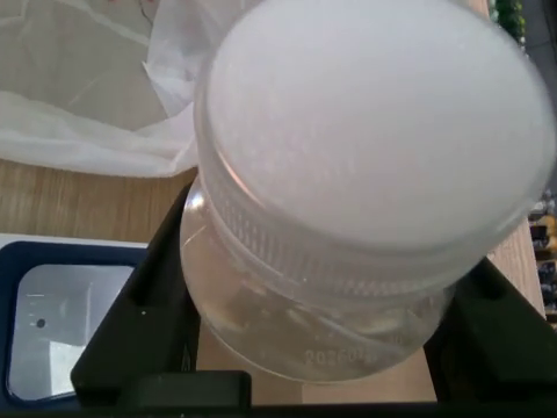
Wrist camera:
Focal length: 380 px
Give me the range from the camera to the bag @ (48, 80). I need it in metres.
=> Around 0.250 metres.
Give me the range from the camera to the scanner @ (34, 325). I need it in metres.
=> Around 0.177 metres.
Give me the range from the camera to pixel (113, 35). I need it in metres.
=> Around 0.304 metres.
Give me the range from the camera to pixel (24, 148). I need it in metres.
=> Around 0.201 metres.
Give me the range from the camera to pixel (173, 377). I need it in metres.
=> Around 0.064 metres.
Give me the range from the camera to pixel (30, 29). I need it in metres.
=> Around 0.244 metres.
